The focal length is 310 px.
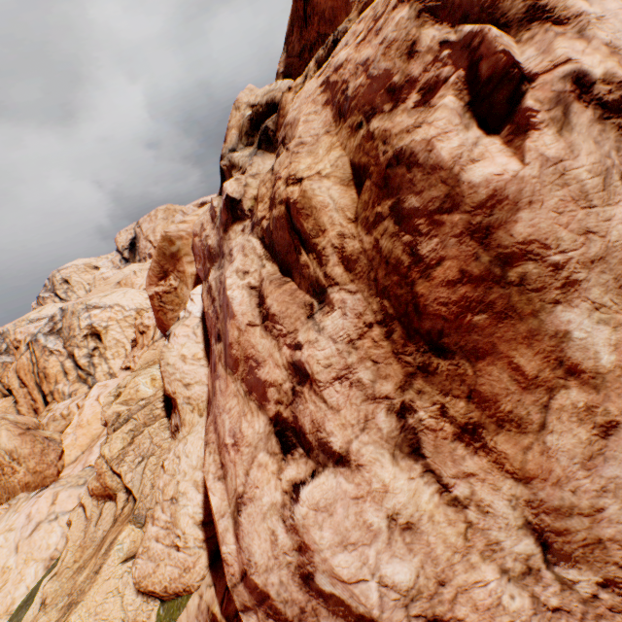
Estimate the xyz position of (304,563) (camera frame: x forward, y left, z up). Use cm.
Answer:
(264, 5, -214)

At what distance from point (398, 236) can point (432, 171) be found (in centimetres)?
49

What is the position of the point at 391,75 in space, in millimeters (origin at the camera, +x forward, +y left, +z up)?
(2756, -710, 2088)

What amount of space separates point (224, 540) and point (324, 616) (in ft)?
4.01

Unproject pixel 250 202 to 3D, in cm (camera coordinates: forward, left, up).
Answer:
(486, 95, 169)

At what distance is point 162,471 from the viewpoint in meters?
5.38

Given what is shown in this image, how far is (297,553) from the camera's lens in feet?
8.82

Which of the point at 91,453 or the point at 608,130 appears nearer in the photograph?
the point at 608,130

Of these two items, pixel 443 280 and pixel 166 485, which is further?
pixel 166 485

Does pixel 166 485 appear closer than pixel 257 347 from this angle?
No

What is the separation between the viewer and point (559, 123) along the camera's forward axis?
1.76 meters

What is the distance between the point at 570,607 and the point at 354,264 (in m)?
2.90

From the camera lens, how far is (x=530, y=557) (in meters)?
2.20

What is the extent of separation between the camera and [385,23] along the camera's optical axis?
3012 millimetres

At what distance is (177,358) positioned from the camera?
6.05m

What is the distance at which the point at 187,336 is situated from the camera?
628 centimetres

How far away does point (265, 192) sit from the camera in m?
4.29

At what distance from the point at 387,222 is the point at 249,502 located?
2.96 meters

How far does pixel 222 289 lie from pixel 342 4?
602 centimetres

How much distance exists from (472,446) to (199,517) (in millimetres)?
4473

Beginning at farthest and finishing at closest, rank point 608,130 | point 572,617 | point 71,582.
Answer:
1. point 71,582
2. point 572,617
3. point 608,130

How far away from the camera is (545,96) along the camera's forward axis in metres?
1.80

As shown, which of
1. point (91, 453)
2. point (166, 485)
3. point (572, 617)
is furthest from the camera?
point (91, 453)
